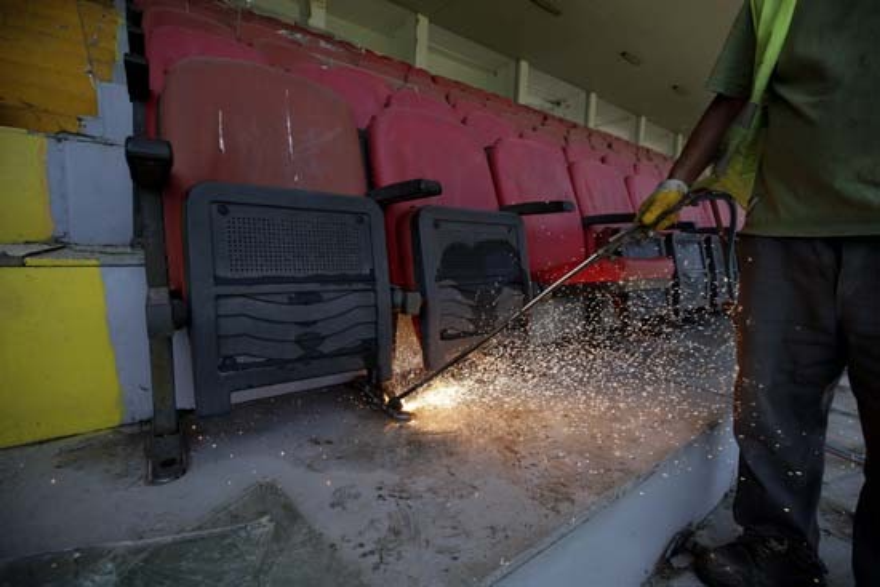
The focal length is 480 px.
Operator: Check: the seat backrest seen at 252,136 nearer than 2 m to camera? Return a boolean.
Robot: true
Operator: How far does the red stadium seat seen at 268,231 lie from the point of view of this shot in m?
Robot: roughly 0.935 m
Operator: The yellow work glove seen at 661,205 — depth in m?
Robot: roughly 1.044 m
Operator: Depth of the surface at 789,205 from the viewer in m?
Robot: roughly 0.871 m
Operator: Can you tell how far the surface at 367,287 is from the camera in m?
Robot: roughly 1.024 m
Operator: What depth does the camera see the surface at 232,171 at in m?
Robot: roughly 1.060 m
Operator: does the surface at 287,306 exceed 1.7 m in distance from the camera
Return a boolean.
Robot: false
